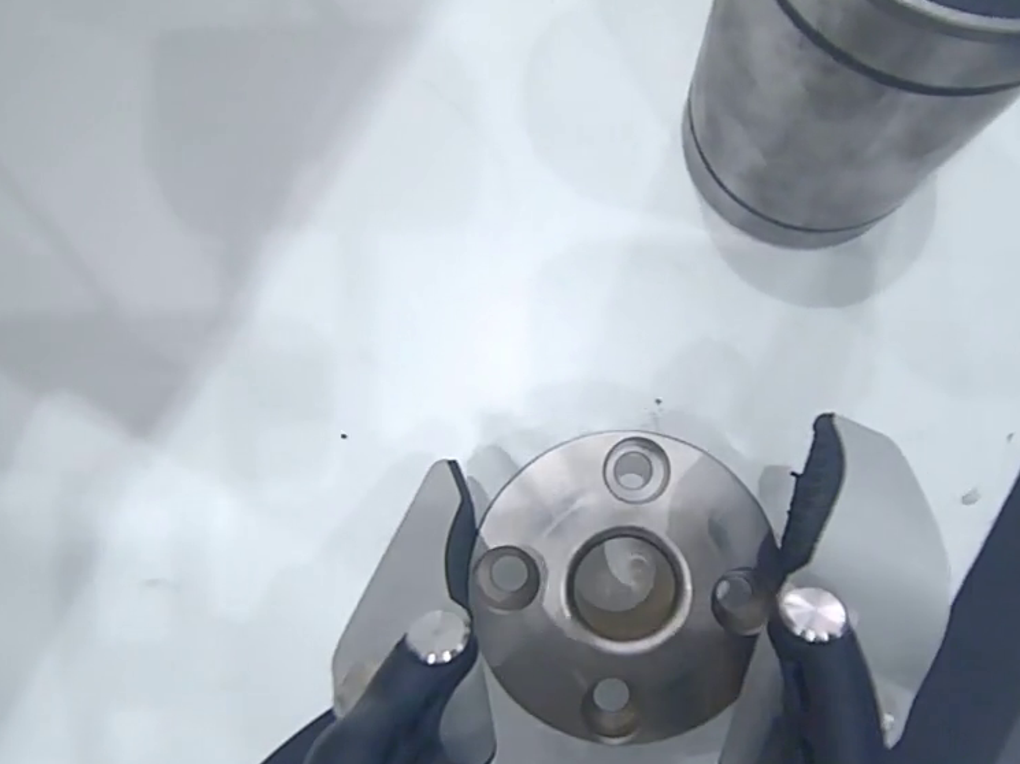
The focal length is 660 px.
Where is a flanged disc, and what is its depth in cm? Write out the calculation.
Position in the image: (608, 586)
Opposite edges: (586, 739), (649, 435)
Size in the image = √((649 - 586)² + (739 - 435)²) = 310 px
Actual size ≈ 5.3 cm
Depth = focal length × actual size / size in the image = 660 × 5.3 / 310 = 11.3 cm
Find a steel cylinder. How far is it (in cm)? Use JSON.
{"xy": [923, 7], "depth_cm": 7.2}
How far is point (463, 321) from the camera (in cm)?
14.0
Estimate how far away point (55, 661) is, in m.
0.139
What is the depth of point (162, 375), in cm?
14.0
